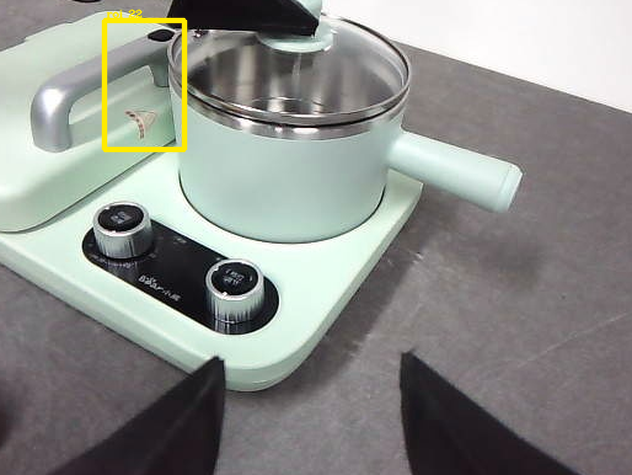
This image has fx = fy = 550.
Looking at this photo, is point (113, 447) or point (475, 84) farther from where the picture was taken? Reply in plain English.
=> Point (475, 84) is farther.
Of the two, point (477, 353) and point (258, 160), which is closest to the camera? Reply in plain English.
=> Point (258, 160), it seems.
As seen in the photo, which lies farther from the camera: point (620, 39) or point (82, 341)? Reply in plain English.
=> Point (620, 39) is the more distant one.
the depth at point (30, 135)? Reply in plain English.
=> It's 36.6cm away.
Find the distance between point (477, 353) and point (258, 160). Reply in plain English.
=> Somewhere around 20.2cm.
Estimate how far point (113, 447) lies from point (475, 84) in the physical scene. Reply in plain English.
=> Estimated: 68.6cm.
